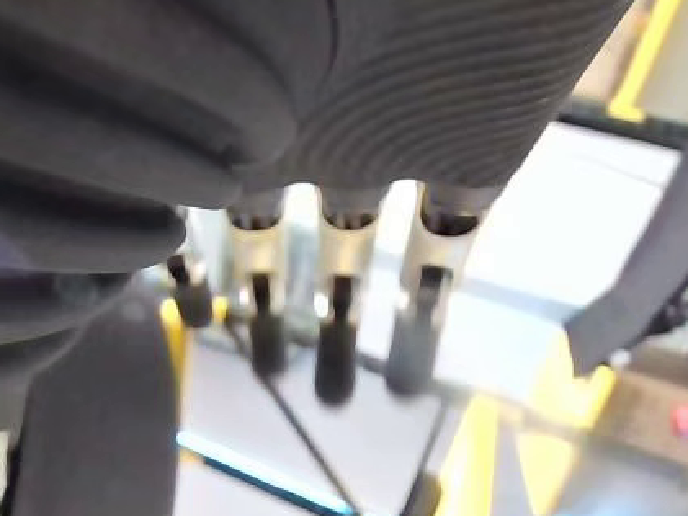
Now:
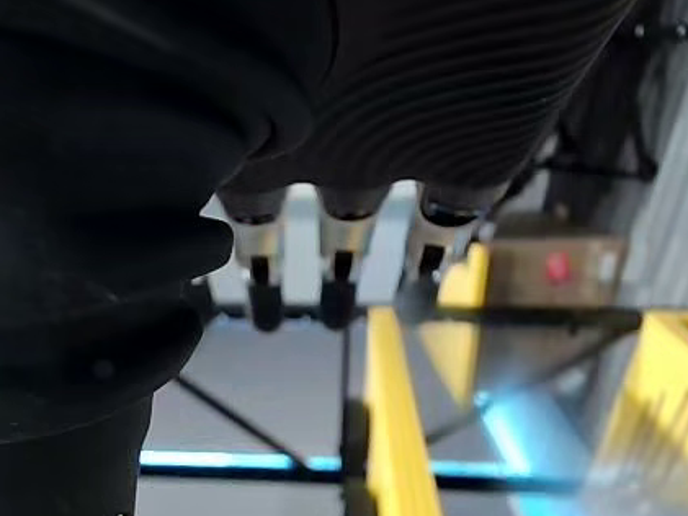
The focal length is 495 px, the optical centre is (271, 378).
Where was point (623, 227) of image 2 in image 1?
out of view
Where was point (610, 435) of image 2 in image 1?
out of view
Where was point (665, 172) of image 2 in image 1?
out of view
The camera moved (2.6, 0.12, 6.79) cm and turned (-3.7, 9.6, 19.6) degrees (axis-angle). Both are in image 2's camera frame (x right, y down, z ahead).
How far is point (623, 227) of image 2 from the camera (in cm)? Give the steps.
Same point in image 1: out of view, so can't triangulate
Depth by eye: about 123.0 cm
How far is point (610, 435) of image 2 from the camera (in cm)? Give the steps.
Same point in image 1: out of view, so can't triangulate
Depth by eye: about 89.0 cm
